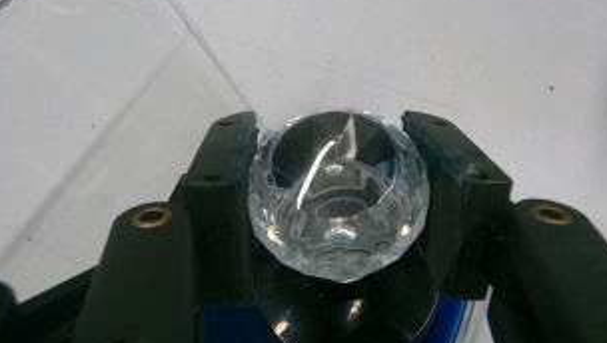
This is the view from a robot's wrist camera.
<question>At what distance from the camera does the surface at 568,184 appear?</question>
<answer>15.9 cm or so.</answer>
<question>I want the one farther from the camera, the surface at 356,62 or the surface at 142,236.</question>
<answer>The surface at 356,62 lies farther out.</answer>
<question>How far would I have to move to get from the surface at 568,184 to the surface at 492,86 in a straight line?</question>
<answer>Close to 5.1 cm.</answer>
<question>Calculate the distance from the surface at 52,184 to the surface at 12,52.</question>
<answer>Close to 8.6 cm.</answer>
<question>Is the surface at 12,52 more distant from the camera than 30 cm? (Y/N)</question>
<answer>N</answer>
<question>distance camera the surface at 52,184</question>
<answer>Somewhere near 17.6 cm.</answer>
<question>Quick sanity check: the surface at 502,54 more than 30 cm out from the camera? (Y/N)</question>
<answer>N</answer>
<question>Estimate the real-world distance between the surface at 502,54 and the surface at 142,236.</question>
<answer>Approximately 17.7 cm.</answer>
